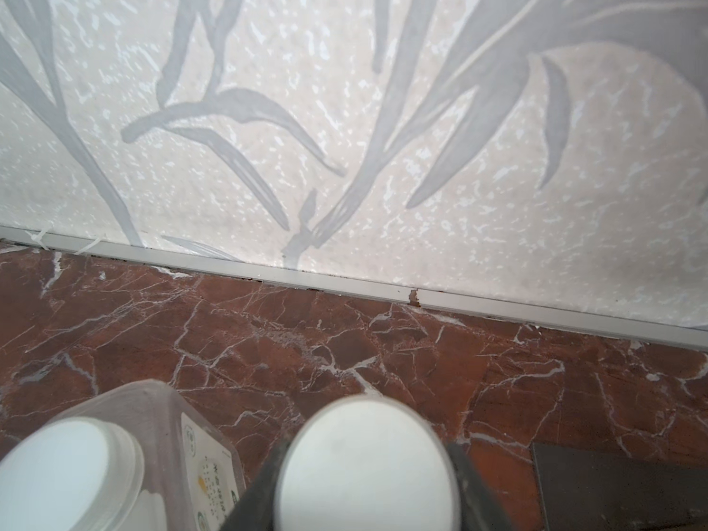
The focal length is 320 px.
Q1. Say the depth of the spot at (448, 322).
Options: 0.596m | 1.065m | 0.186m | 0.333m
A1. 0.333m

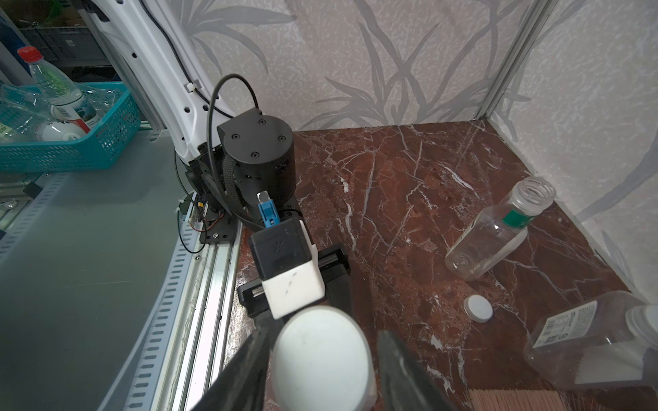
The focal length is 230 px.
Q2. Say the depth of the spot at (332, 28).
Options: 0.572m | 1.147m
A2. 0.572m

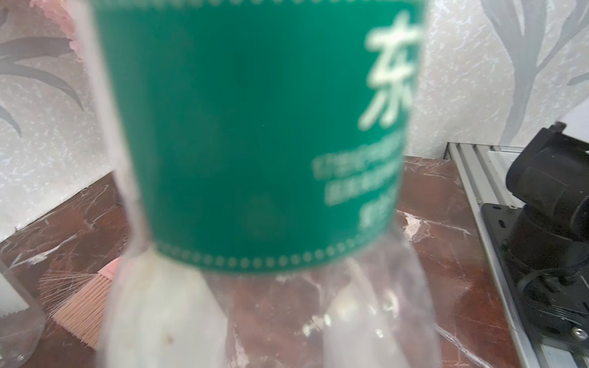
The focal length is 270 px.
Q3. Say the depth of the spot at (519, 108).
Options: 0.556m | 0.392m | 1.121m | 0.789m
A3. 0.556m

